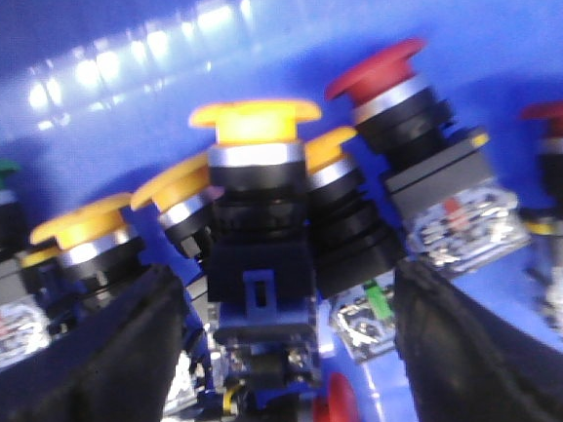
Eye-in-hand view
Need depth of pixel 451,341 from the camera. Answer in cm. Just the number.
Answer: 9.1
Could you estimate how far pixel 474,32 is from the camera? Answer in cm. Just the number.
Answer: 17.6
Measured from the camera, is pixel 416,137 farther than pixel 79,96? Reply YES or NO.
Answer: NO
